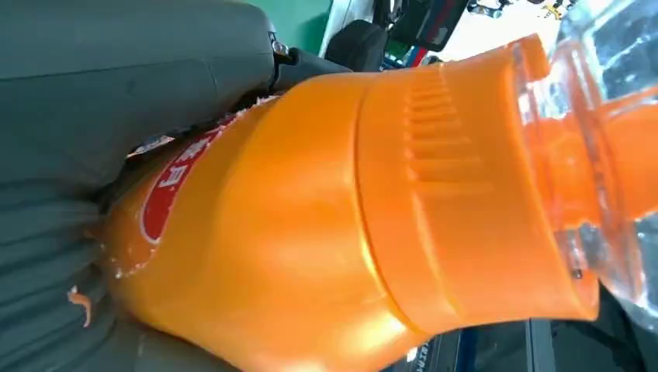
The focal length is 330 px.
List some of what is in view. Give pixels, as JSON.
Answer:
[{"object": "bottle", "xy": [349, 218]}]

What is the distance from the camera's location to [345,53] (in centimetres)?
83.4
